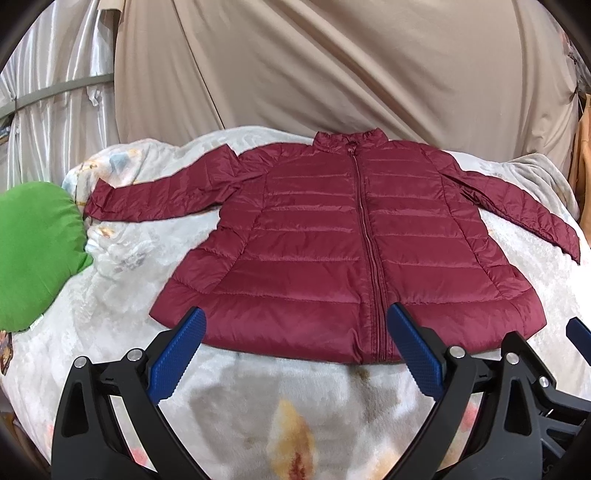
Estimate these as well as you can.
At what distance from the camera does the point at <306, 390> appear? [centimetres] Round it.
Roughly 17 cm.
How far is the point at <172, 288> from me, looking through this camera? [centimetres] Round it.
I'd estimate 25 cm.
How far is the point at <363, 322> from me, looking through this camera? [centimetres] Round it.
19 cm, roughly.
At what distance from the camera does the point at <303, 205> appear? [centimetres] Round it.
38 cm, roughly.
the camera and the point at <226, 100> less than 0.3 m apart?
nope
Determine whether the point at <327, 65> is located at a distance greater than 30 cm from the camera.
yep
